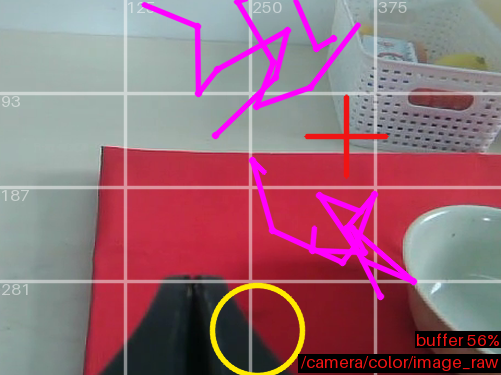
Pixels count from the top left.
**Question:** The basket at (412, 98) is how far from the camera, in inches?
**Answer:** About 18.0 inches.

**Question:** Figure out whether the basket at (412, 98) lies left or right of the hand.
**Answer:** Right.

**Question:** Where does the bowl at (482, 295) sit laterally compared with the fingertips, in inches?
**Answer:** Right by 7.2 inches.

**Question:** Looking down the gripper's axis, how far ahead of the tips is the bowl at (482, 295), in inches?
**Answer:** About 7.6 inches.

